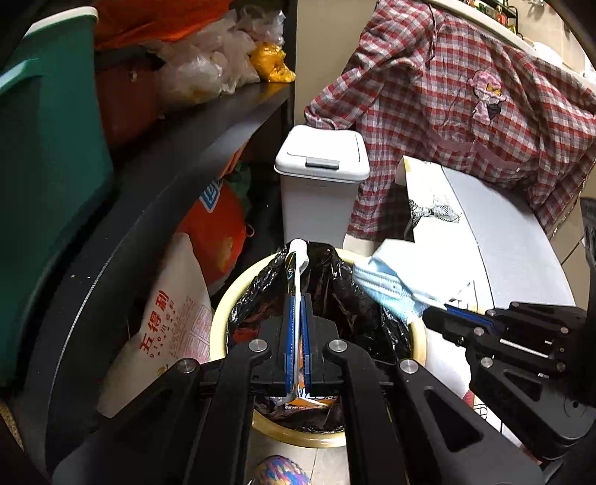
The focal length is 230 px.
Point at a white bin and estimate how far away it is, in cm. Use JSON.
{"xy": [321, 167], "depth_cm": 42.3}
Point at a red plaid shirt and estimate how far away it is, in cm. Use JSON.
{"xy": [427, 86], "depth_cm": 41.6}
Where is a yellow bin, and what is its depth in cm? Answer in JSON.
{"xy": [309, 440], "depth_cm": 17.4}
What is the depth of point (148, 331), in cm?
19.9
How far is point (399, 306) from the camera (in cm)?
15.2
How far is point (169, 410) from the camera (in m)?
0.043
